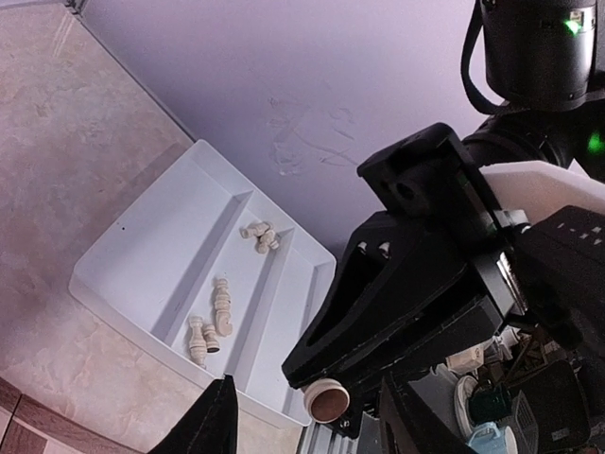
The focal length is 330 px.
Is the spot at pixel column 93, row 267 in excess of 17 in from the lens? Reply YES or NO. NO
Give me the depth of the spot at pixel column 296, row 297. 17.5 in
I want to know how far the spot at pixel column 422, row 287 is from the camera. 4.1 in
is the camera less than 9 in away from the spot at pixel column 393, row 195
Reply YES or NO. YES
